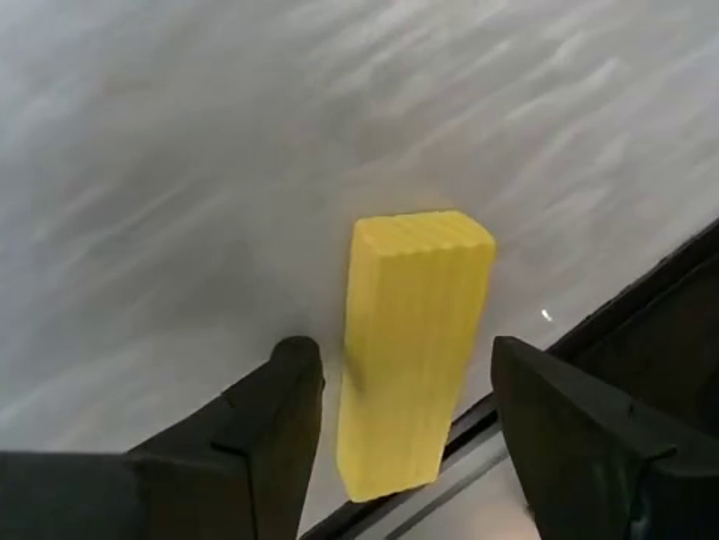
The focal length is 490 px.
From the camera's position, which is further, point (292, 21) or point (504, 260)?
point (504, 260)

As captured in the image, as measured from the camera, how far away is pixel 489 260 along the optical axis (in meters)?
0.088

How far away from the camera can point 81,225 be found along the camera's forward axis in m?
0.075

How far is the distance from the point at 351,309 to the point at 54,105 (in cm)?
5.7

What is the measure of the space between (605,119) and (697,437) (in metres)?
0.061

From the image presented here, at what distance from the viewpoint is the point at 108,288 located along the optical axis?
8.2 cm

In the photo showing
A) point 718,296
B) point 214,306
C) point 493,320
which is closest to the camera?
point 214,306

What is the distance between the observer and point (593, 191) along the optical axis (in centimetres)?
10.6

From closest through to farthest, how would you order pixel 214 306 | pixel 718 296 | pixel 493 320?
pixel 214 306
pixel 493 320
pixel 718 296

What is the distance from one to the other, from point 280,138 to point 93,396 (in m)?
0.062

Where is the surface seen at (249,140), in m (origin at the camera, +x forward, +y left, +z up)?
(0.076, 0.017, 0.020)

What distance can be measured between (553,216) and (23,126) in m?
0.097

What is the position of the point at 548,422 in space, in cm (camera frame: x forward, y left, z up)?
(7.7, -3.0, -2.4)

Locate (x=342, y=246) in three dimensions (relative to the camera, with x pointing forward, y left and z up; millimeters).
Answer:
(90, 3, 4)

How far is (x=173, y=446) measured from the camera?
6.0 centimetres

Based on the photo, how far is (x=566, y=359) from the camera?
134 mm

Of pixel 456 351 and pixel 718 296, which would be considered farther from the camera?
pixel 718 296

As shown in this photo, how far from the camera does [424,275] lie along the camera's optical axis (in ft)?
0.280

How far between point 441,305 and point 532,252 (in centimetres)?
3.3

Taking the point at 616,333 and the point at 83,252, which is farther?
the point at 616,333

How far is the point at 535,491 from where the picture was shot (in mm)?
83

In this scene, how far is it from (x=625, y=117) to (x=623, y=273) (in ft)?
0.142

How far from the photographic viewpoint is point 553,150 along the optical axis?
9.6 cm
